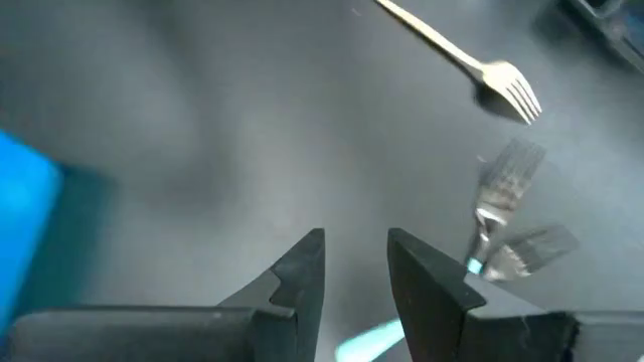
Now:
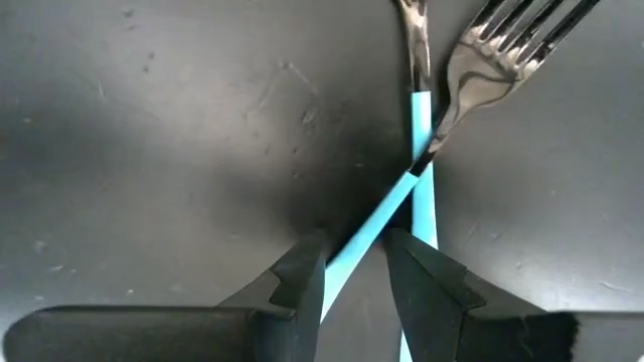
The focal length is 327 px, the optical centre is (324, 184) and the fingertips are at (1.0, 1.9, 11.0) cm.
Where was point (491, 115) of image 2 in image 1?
[512, 285]
